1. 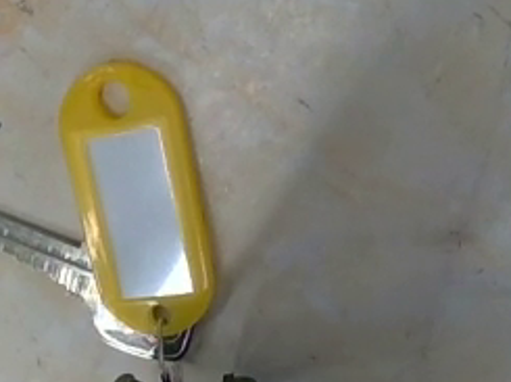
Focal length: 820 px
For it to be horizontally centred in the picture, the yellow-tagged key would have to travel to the right.
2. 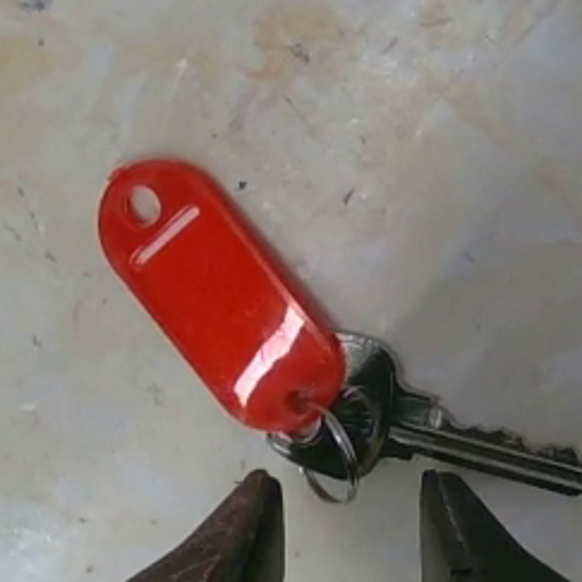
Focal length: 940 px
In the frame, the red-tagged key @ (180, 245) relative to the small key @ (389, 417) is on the left.
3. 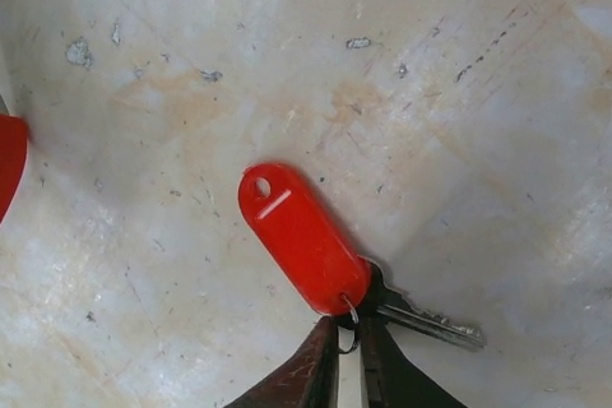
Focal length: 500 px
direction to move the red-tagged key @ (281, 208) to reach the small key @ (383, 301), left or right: right
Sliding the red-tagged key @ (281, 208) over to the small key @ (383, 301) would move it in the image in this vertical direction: down.
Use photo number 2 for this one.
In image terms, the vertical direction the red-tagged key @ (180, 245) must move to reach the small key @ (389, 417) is down.
